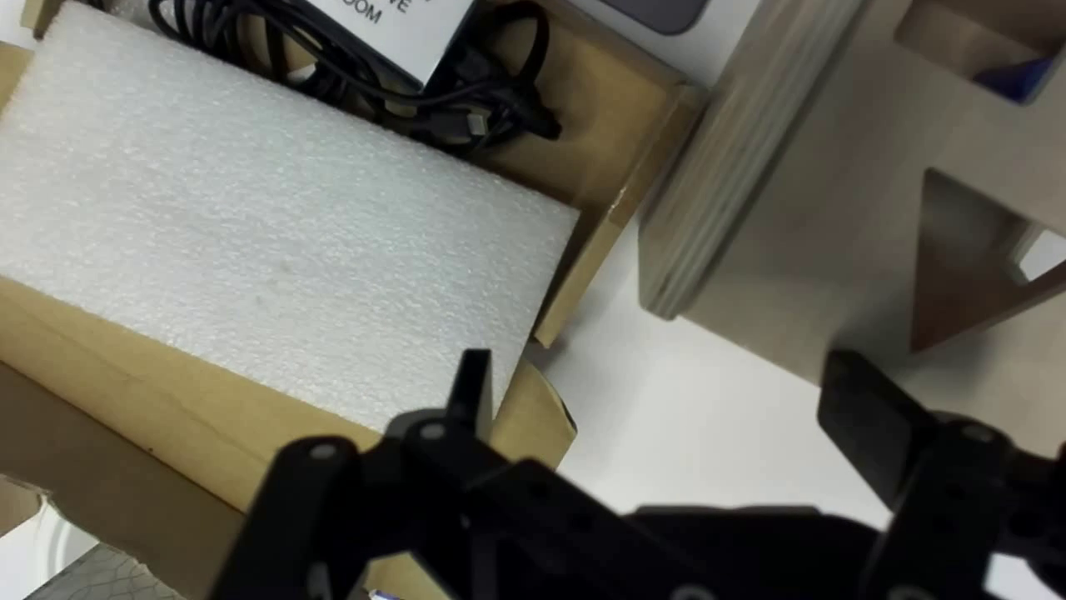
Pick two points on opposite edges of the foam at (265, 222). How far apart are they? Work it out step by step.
Actual size ≈ 11.0 cm
Endpoints: (208, 360), (315, 103)
Size in the image = sqrt((315 - 208)^2 + (360 - 103)^2) = 278 px
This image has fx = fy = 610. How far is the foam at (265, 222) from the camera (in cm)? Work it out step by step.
Distance = focal length * actual size / size in the image = 610 * 11.0 / 278 = 24.1 cm
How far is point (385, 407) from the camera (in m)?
0.240
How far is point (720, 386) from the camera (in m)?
0.299
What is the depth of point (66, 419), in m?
0.242
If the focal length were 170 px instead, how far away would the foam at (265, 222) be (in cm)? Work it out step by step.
Distance = focal length * actual size / size in the image = 170 * 11.0 / 278 = 6.7 cm
